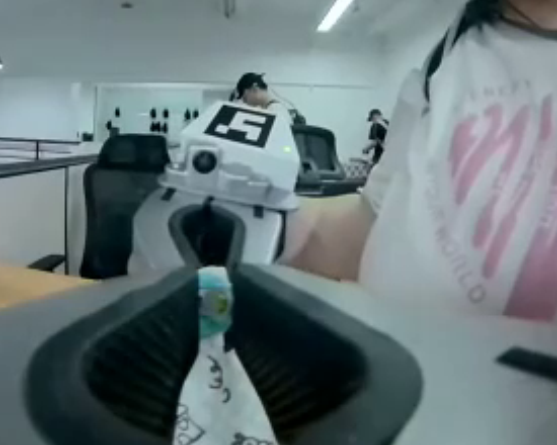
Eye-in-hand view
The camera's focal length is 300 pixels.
Seen from the camera, the spot at 327,365 lies at a depth of 8 centimetres.
The spot at 377,69 lies at roughly 490 centimetres from the camera.
The camera depth at the spot at 104,9 is 351 centimetres.
The spot at 39,130 sits 387 centimetres from the camera.
Relative to the camera, the spot at 201,96 sits at a depth of 438 centimetres.
